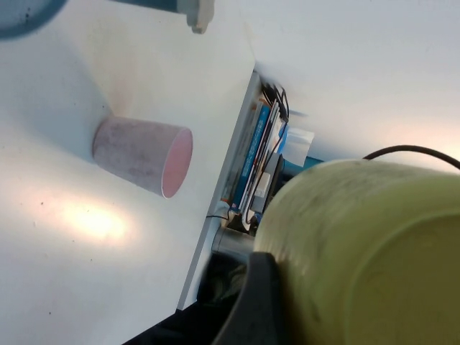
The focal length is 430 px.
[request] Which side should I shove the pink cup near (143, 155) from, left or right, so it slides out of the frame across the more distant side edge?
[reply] left
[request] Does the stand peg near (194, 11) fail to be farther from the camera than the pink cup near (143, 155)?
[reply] yes
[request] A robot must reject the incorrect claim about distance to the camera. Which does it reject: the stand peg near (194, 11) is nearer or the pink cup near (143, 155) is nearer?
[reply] the pink cup is nearer
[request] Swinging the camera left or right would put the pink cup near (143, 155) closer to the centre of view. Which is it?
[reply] left
